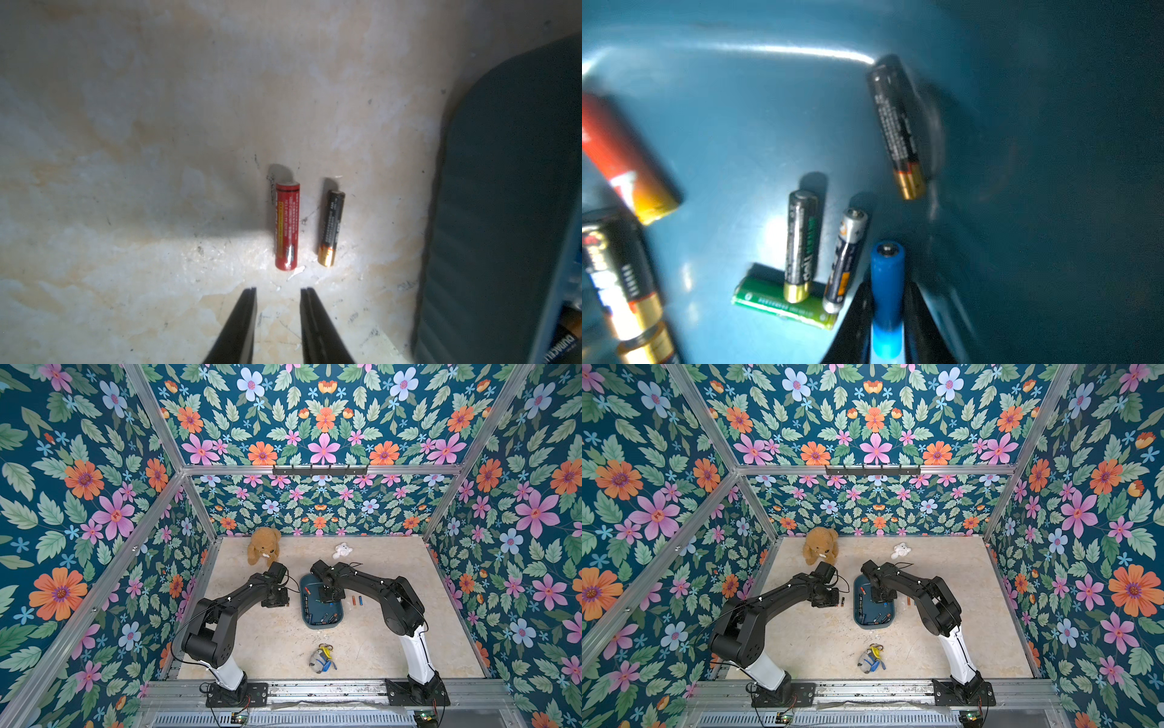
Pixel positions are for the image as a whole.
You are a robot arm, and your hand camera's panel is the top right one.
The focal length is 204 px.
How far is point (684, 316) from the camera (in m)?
0.09
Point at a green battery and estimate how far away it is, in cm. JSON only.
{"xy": [783, 302], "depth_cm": 8.5}
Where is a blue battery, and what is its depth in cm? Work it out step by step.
Pixel: (887, 270)
Edges: (874, 300), (901, 300)
Apparent size = 901 - 874 = 27 px
Physical size: about 1.1 cm
Depth = focal length * physical size / apparent size = 204 * 1.1 / 27 = 8.3 cm
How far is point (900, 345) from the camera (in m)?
0.09
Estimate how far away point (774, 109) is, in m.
0.07
